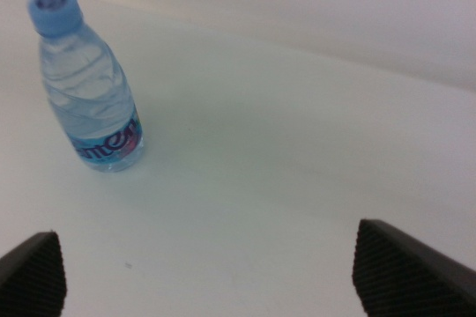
To land the fingertips on the blue cap at (x=55, y=14), translate the gripper 9.6 centimetres left, 7.1 centimetres up and 17.4 centimetres forward.
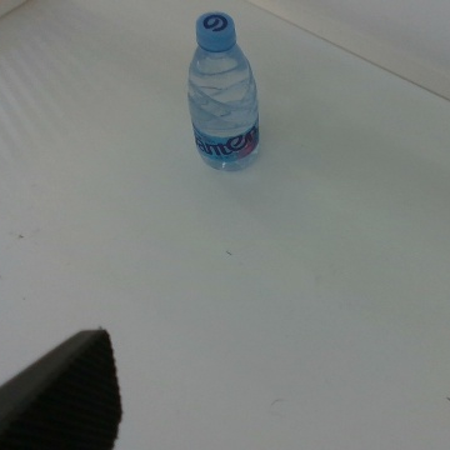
To land the fingertips on the bottle at (x=221, y=86), translate the gripper 7.7 centimetres left, 1.7 centimetres up and 41.2 centimetres forward.
